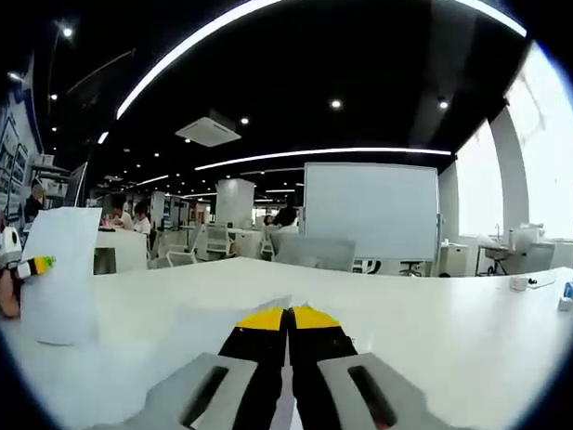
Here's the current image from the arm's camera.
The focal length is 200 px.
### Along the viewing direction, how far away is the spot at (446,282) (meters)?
Somewhere near 0.565 m.

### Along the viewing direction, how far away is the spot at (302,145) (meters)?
Somewhere near 4.310 m.

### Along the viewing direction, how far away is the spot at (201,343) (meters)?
Somewhere near 0.254 m.

